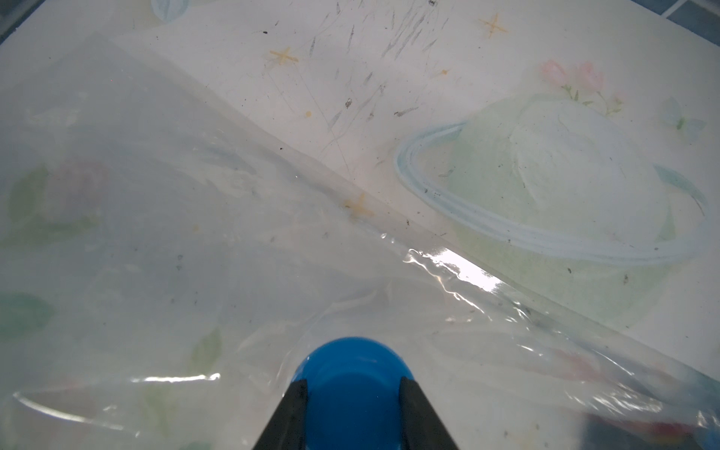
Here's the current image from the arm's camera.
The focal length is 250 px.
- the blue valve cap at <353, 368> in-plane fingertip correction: right: 0.000m, up: 0.015m
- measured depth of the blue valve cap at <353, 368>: 0.083m
